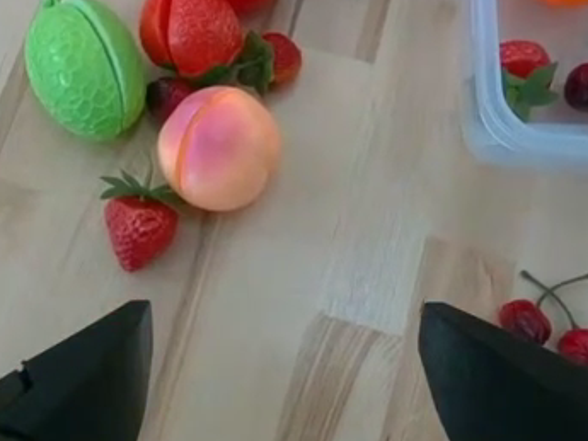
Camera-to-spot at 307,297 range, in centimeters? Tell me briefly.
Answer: The spot at 307,297 sits 26 cm from the camera.
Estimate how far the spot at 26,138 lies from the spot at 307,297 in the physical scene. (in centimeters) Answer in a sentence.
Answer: The Euclidean distance from the spot at 307,297 to the spot at 26,138 measures 16 cm.
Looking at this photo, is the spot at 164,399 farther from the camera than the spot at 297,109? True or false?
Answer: false
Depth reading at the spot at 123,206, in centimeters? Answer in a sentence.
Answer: Looking through the camera, the spot at 123,206 is about 24 cm away.
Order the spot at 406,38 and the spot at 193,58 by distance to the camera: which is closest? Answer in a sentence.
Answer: Of the spot at 193,58 and the spot at 406,38, the one nearer the lens is the spot at 193,58.
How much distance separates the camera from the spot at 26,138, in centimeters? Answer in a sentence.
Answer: The distance from the camera to the spot at 26,138 comes out to 26 cm.
